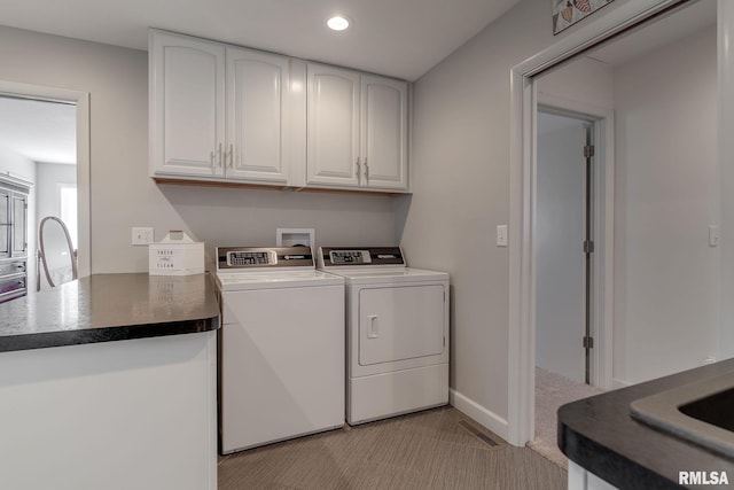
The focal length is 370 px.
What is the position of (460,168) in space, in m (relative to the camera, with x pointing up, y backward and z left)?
(0.48, -2.34, -0.59)

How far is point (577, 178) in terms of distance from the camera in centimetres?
280

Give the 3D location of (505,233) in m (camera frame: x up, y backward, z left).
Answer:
(0.06, -2.01, -0.74)

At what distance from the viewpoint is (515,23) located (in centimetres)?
194

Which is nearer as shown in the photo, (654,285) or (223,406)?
(223,406)

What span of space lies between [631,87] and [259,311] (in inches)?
111

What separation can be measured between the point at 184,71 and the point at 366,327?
5.98 feet

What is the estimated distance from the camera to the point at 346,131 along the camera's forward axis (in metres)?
2.60

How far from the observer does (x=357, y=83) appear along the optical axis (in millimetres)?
2627

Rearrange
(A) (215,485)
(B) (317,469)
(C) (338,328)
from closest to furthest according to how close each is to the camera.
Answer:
(A) (215,485), (B) (317,469), (C) (338,328)

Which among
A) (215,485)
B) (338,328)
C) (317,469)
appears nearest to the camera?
(215,485)

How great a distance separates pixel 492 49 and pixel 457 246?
3.76 ft

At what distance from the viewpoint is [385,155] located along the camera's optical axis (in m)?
2.74

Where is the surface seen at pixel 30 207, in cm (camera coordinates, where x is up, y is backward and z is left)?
(52, -516, 466)

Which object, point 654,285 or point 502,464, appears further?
point 654,285

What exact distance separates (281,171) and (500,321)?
1.62m

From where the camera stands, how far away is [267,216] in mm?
2715

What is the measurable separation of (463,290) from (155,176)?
195cm

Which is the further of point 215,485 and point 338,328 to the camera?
point 338,328

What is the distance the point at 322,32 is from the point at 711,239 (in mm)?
2539

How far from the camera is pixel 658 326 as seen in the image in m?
2.39

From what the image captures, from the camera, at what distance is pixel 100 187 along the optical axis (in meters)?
2.32

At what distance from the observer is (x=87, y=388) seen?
2.85ft
